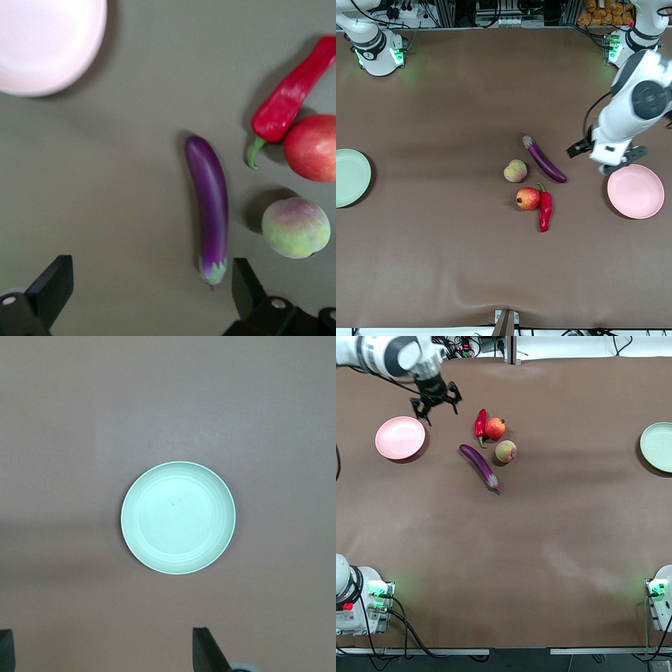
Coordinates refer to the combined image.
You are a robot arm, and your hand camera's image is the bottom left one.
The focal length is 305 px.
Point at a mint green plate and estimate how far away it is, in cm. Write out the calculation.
Position in the image: (178, 518)
Edges: (120, 517), (235, 517)
Apparent size = 235 − 120 = 115 px
Physical size ≈ 22.5 cm
Depth = focal length × physical size ÷ apparent size = 305 × 22.5 ÷ 115 = 59.7 cm
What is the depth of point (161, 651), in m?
0.660
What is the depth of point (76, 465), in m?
0.604
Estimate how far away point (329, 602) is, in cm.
63.0
